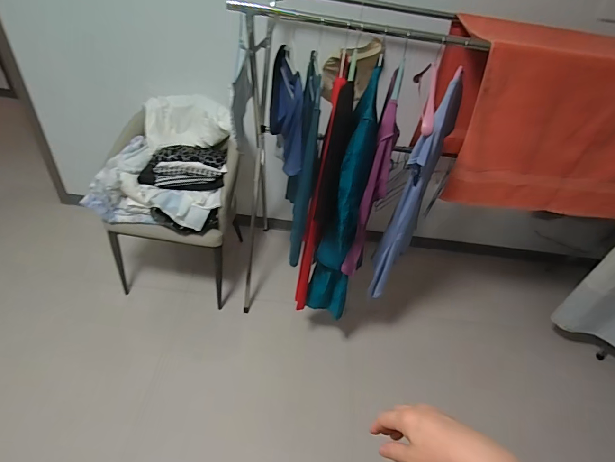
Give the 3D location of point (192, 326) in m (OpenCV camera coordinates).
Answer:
(-0.529, 0.435, 1.631)

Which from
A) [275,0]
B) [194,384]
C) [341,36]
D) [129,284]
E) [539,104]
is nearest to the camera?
[341,36]

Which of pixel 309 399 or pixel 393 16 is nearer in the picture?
pixel 393 16

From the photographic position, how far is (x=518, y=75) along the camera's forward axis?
1.061 meters

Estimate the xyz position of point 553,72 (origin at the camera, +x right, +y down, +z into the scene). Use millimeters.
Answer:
(720, -463, 1041)

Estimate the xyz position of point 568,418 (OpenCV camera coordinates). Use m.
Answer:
(1.310, 0.937, 1.784)

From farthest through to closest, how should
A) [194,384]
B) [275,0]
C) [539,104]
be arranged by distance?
[194,384] > [275,0] > [539,104]

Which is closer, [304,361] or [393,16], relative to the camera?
[393,16]

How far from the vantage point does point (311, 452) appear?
1553mm

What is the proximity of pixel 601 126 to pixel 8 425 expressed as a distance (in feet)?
8.033

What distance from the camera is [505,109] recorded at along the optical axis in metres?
1.121

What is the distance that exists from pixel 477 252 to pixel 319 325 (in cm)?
91.8

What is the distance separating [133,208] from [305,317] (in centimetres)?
91.7

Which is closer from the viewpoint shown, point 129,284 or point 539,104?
point 539,104

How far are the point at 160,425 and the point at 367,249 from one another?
112.3cm

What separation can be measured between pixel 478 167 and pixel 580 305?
2.837 ft

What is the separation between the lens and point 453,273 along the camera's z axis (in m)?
1.919

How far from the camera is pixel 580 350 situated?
1.768 meters

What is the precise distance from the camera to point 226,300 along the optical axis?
174.2 centimetres

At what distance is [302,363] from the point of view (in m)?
1.701

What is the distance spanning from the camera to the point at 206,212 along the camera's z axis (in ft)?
4.616

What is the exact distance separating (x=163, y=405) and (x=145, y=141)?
1135 millimetres

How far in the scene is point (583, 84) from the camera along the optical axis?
104.9 cm
